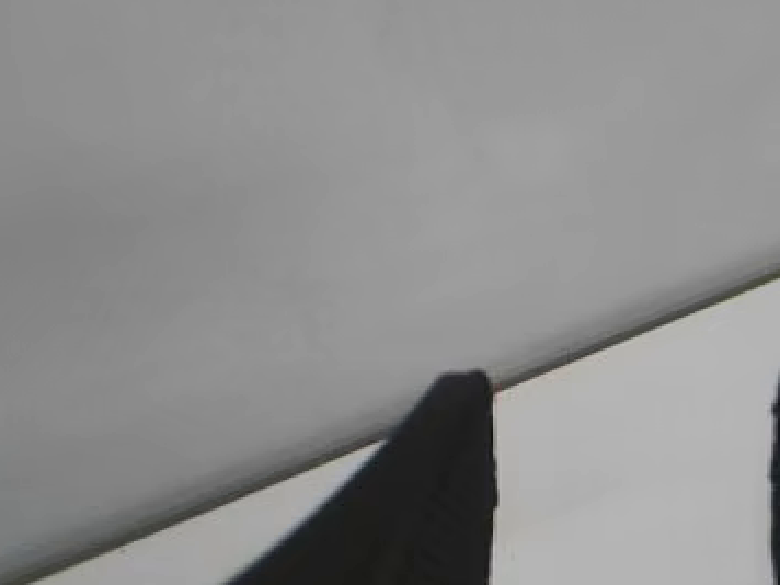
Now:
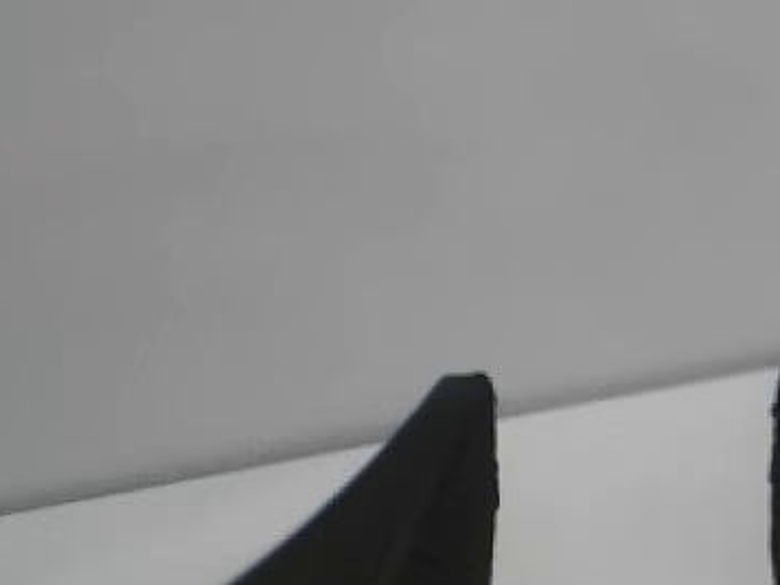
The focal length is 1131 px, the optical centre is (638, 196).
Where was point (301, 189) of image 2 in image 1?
out of view
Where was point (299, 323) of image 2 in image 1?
out of view
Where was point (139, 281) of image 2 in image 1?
out of view
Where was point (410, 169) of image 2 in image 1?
out of view
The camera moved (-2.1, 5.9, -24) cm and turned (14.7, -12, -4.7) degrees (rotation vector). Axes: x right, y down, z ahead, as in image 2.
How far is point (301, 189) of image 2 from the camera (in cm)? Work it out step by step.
Match in image 1: out of view, so can't triangulate
Estimated depth: about 43.8 cm
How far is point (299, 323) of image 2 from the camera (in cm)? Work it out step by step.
Match in image 1: out of view, so can't triangulate
Estimated depth: about 48.1 cm
